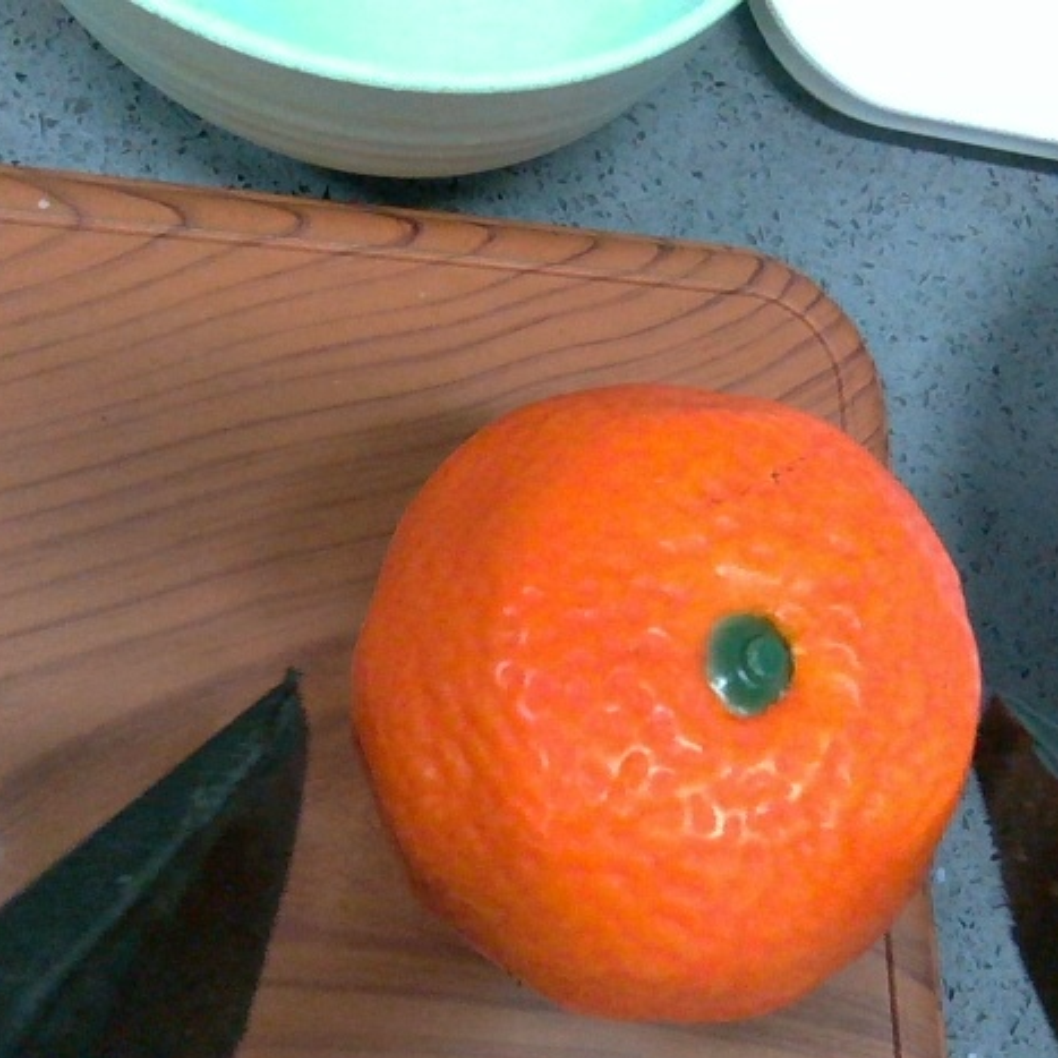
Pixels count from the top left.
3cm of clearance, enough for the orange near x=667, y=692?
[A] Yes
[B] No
B
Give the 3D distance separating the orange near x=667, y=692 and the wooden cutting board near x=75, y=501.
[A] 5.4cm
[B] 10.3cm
B
